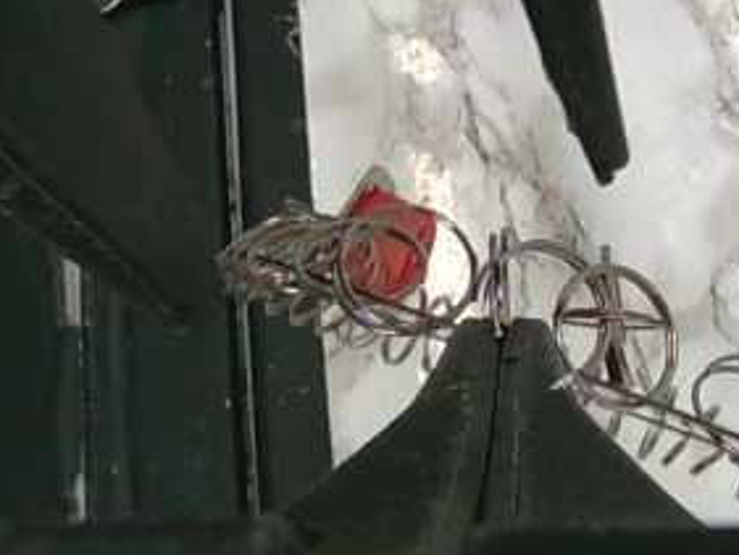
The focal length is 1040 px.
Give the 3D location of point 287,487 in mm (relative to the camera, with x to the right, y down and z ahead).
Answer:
(-29, 77, 399)

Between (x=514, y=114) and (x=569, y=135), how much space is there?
0.077 ft

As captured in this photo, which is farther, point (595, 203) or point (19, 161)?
point (595, 203)

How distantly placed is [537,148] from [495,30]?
2.07 inches

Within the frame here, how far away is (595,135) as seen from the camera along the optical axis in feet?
0.390

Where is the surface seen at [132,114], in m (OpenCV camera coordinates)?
(-0.030, -0.021, 0.139)

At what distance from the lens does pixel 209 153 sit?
0.433m

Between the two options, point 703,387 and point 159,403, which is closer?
point 703,387

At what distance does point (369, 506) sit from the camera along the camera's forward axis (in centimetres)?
8.4

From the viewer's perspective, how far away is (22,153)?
4.48 inches

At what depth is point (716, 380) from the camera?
1.145 ft

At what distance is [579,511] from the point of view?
80 mm

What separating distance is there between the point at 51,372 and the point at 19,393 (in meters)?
0.015

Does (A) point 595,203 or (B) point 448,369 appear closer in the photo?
(B) point 448,369

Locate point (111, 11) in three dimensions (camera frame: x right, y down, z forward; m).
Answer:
(-0.109, -0.115, 0.461)

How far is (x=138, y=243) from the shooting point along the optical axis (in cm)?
12.8

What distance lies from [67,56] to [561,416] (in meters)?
0.073

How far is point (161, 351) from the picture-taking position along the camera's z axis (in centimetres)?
42.5

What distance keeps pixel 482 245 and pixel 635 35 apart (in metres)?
0.099

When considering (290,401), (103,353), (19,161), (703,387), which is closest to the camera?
(19,161)

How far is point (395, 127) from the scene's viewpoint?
0.407 meters

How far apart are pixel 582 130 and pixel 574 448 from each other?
0.137ft

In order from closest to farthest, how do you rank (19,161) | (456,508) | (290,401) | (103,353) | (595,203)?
1. (456,508)
2. (19,161)
3. (595,203)
4. (290,401)
5. (103,353)
